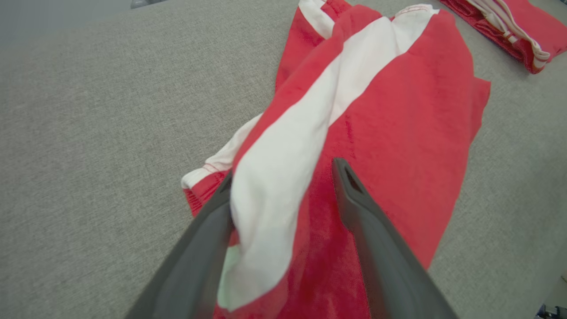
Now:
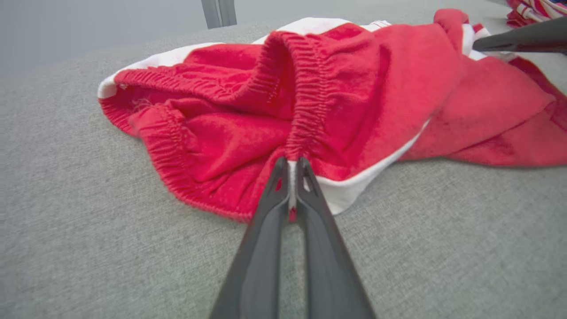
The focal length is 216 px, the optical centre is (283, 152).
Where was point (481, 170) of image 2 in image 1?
hidden
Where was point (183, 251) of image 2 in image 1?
[61, 294]
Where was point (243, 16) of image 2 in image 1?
out of view
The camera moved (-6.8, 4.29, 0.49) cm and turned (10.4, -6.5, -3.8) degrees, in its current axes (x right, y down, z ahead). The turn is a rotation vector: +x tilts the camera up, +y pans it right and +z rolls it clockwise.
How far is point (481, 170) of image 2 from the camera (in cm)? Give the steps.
Same point in image 1: hidden, so can't triangulate
Depth by eye: about 13.6 cm
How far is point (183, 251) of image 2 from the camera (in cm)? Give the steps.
Same point in image 1: (61, 294)
Lens distortion: too large to triangulate
Depth by eye: about 10.3 cm
